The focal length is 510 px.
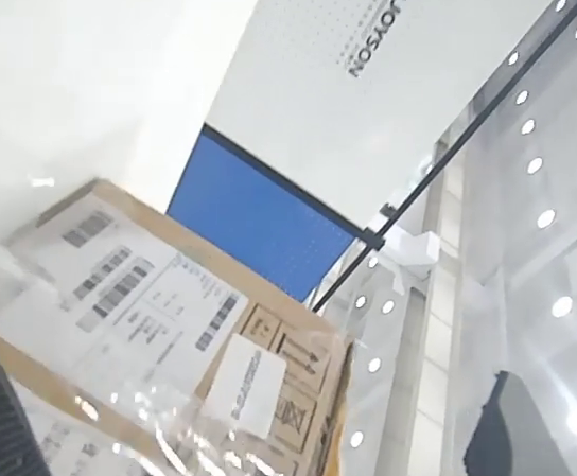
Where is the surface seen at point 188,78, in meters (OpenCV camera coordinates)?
(-0.062, -0.096, 0.334)

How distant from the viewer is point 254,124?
95.45 inches

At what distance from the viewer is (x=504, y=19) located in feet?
6.573

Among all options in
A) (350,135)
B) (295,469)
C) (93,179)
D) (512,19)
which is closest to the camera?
(295,469)

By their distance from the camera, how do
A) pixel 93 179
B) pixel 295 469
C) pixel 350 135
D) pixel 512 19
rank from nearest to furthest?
pixel 295 469 < pixel 93 179 < pixel 512 19 < pixel 350 135

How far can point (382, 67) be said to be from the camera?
217.9 centimetres

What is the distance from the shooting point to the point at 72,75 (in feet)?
0.655

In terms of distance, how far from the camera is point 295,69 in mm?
2272

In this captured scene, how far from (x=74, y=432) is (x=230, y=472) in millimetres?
59

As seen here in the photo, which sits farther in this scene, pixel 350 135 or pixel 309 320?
pixel 350 135

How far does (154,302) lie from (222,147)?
2.343 m

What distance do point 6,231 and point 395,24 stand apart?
6.895 ft

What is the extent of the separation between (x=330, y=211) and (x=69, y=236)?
90.64 inches

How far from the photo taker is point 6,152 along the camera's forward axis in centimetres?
18.1

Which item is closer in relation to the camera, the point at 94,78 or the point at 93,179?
the point at 94,78

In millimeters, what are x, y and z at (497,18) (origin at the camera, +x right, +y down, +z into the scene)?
(726, -754, 2008)

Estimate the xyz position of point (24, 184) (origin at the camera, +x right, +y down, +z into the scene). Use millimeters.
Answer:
(-106, -22, 204)

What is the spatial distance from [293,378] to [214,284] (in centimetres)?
6.4

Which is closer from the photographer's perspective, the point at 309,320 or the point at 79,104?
the point at 79,104

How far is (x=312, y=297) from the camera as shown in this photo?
2782 millimetres

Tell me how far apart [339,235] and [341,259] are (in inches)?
5.71

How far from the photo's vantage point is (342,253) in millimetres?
2595

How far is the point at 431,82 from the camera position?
215.9 cm
